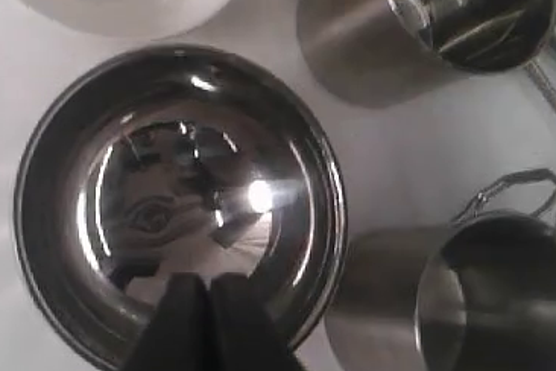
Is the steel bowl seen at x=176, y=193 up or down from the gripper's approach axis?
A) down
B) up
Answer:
A
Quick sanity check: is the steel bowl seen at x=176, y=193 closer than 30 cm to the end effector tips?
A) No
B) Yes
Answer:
B
